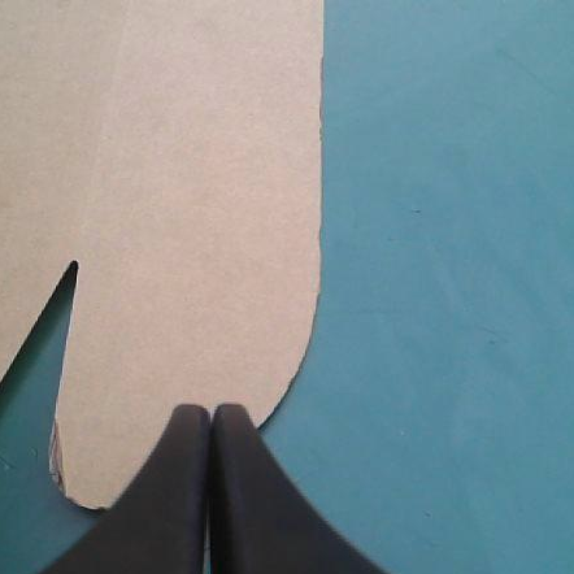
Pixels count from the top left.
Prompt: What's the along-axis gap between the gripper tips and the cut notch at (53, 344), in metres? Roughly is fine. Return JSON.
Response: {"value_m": 0.12}

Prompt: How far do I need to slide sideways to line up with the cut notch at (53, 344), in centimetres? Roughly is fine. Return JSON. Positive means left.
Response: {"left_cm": 6}

